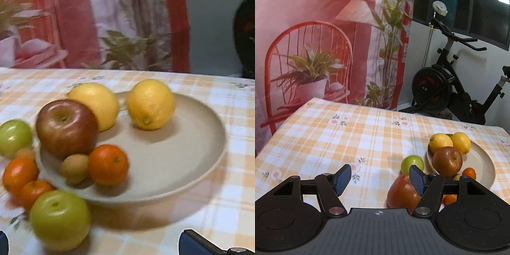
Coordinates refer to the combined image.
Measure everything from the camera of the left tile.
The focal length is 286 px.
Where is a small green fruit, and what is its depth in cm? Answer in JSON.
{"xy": [13, 138], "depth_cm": 31.1}
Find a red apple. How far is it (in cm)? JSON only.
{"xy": [66, 126], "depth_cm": 26.6}
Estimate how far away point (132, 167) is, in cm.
28.1
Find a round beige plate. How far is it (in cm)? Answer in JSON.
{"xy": [183, 144], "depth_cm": 29.0}
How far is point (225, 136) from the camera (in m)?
0.250
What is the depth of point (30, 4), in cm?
67.6
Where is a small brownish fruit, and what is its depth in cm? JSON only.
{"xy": [74, 167], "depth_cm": 26.2}
